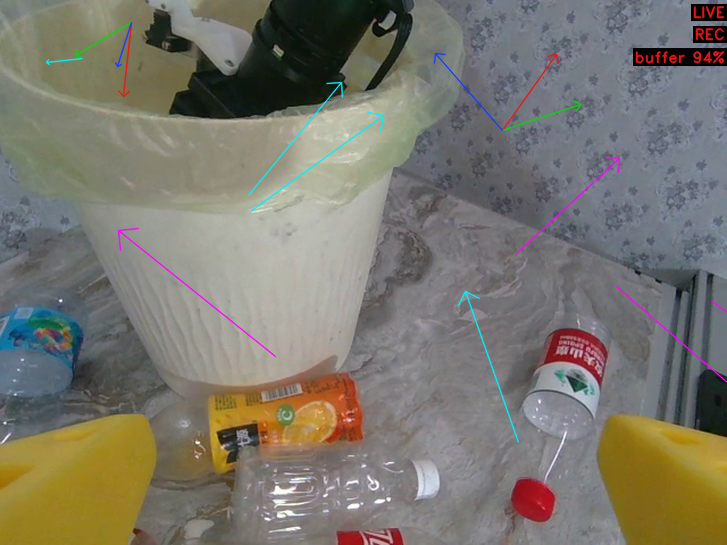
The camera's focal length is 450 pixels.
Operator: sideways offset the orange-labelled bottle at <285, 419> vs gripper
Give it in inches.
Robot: 2.8 inches to the left, approximately.
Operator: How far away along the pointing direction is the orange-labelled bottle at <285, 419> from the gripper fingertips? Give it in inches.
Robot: 8.0 inches forward.
